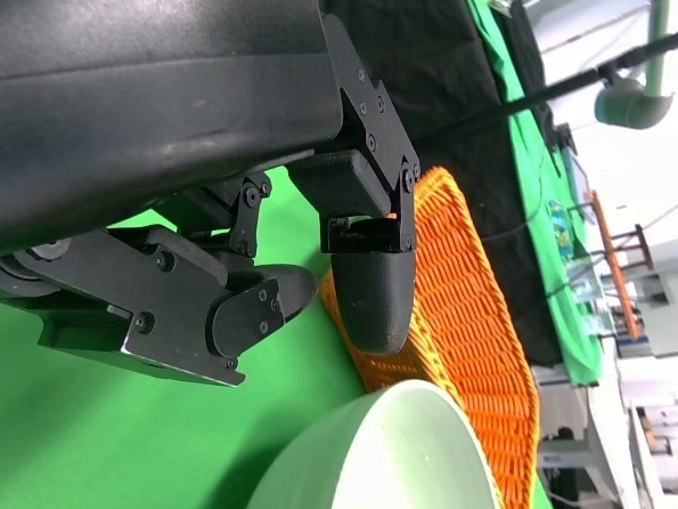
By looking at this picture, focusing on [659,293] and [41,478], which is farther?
[659,293]

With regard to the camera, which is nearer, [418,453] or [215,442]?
[215,442]

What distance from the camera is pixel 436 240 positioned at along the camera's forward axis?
0.448 meters

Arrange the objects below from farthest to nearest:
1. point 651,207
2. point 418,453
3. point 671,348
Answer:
point 651,207, point 671,348, point 418,453

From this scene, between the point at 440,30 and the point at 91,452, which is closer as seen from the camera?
the point at 91,452

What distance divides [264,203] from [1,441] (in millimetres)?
198

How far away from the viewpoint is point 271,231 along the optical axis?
1.045 ft

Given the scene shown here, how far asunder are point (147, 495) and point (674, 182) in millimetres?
1985

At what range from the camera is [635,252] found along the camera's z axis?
110.7 centimetres

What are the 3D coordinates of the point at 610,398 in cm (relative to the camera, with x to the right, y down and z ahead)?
(83.4, 44.3, 133.7)

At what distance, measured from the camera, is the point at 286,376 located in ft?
0.974

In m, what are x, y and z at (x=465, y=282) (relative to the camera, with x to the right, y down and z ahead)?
(0.128, 0.028, 0.452)

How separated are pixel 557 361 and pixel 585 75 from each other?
606mm

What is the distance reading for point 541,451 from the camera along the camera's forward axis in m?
1.268

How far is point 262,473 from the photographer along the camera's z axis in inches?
10.27

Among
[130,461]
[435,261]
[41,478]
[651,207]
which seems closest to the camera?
[41,478]

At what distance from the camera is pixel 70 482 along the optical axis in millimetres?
181

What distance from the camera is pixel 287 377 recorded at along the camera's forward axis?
0.298 m

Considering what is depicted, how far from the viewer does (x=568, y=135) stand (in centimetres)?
156.3

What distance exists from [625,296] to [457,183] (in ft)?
1.681

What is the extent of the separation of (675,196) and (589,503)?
3.951ft

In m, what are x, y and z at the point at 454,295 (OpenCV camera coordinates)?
(0.117, 0.041, 0.456)

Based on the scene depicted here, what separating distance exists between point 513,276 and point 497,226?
0.119 meters
